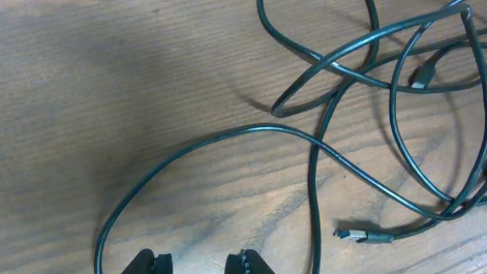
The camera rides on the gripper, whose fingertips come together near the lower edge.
**Along the tool's pointing axis, how far past the tip is the small plug at [358, 235]? Reply in plain English.**
4.4in ahead.

**Please say if the small plug at [358, 235] is on the left or right of the tool. Reply in plain English.**
Going by the photo, right.

